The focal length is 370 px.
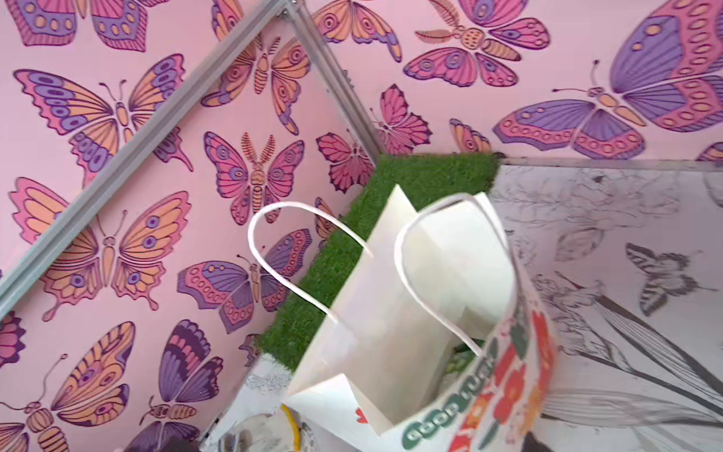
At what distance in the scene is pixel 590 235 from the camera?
0.535m

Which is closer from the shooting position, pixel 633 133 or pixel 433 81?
pixel 633 133

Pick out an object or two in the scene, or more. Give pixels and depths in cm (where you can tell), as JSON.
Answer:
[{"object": "white glove", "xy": [257, 442], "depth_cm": 57.5}, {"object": "bag", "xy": [456, 360]}]

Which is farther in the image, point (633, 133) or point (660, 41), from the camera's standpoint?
point (633, 133)

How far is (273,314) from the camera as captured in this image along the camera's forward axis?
31.33 inches

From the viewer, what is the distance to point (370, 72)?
770 mm

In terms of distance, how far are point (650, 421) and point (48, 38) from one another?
825 millimetres

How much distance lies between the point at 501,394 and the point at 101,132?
60.9cm

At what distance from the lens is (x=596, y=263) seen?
0.505m

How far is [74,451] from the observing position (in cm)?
55.7

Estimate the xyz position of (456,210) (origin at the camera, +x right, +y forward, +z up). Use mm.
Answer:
(73, 307, 10)

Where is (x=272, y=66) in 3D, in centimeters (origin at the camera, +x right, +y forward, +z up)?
(-17.3, 72.3, 27.8)

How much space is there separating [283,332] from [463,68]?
0.531 meters

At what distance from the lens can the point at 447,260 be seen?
0.369 metres

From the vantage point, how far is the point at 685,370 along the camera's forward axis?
39.4 cm

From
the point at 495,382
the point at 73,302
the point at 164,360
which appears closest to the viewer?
the point at 495,382

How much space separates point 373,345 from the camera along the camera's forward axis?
34.5 cm

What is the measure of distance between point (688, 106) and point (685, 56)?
0.064m
